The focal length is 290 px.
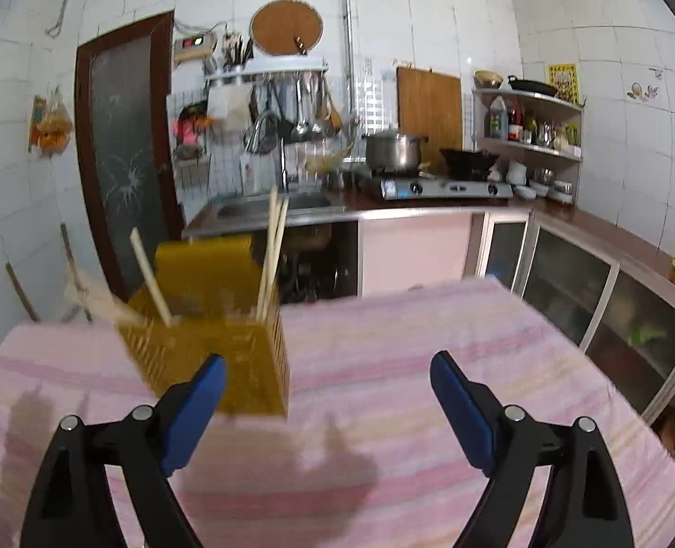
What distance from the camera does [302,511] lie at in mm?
173

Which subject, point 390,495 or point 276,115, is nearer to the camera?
point 390,495

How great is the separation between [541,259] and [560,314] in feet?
0.998

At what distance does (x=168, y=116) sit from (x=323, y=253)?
1.066 meters

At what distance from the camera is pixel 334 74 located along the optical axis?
1218mm

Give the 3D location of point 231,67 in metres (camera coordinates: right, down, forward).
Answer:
(-0.494, -0.984, 1.038)

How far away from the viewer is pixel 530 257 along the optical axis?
1.221 metres

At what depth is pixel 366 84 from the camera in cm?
127.7

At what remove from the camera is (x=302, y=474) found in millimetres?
206

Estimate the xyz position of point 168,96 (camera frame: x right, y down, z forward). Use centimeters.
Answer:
(-84.6, -90.3, 106.7)

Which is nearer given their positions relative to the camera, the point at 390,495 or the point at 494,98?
the point at 390,495

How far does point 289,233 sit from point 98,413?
87.2cm

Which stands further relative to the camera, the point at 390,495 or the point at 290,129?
the point at 290,129

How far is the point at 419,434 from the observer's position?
24.0 cm

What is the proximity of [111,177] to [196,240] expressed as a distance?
36.59 inches

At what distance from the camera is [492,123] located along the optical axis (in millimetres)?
1384

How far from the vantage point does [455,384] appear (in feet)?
0.299
